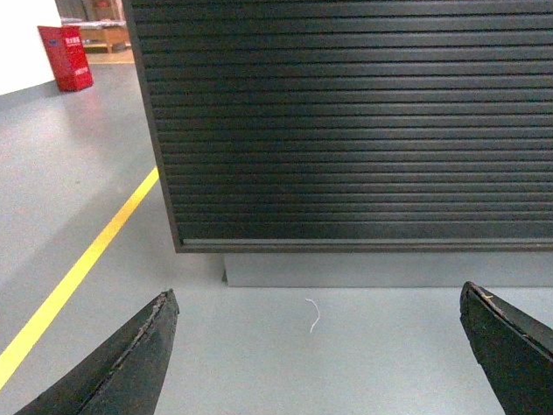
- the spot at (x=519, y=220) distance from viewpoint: 71.8 centimeters
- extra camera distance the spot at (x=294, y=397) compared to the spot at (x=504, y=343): 57.3 centimeters
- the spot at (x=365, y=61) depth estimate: 59.2 centimeters
